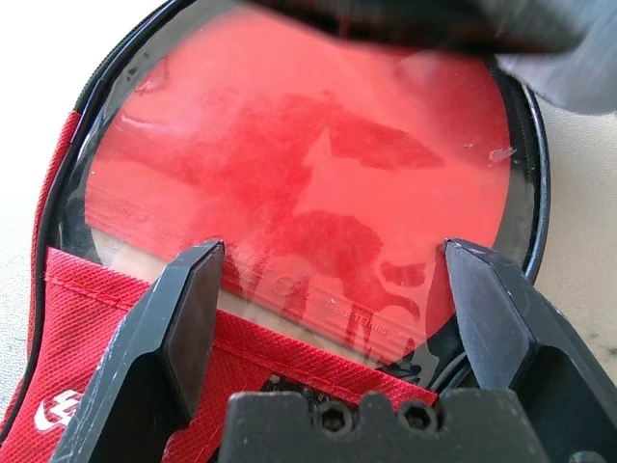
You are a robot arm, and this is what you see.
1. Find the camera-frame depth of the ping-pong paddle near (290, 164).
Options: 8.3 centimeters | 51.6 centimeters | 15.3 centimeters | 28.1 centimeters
15.3 centimeters
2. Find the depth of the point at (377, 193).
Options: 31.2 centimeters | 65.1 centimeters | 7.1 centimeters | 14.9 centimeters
14.9 centimeters
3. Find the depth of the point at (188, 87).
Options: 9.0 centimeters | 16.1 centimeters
16.1 centimeters
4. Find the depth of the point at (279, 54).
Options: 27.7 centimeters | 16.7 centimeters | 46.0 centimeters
16.7 centimeters
